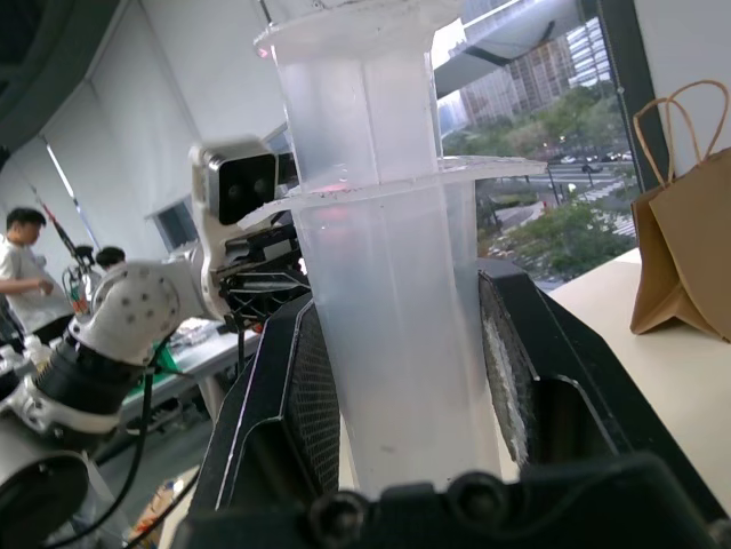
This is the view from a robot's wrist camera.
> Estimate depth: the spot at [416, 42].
7 centimetres
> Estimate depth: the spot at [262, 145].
26 centimetres
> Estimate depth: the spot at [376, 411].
9 centimetres
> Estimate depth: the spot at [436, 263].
8 centimetres
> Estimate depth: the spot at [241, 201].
25 centimetres
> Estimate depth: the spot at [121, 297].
30 centimetres
